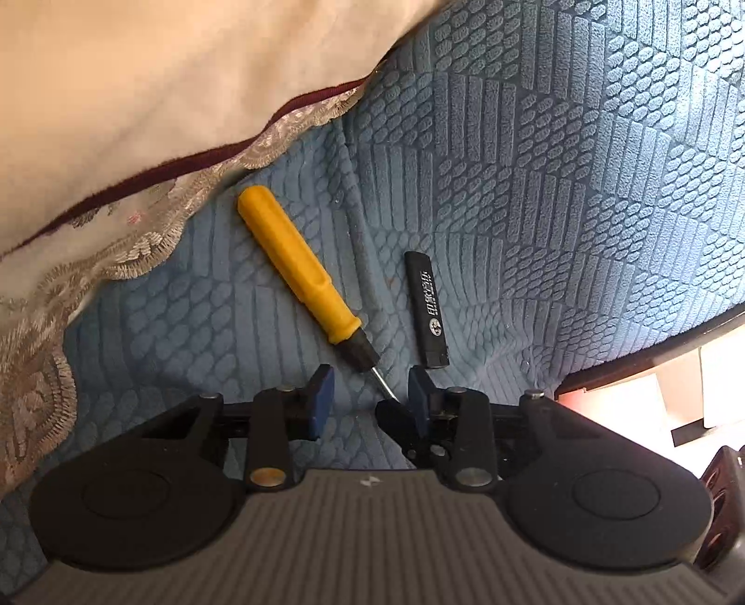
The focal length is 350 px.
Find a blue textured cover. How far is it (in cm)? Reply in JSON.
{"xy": [557, 152], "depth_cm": 20.5}
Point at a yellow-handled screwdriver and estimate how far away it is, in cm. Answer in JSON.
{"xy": [262, 213], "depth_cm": 16.4}
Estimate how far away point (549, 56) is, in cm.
16.1
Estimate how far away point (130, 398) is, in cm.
10.9
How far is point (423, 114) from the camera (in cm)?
21.6
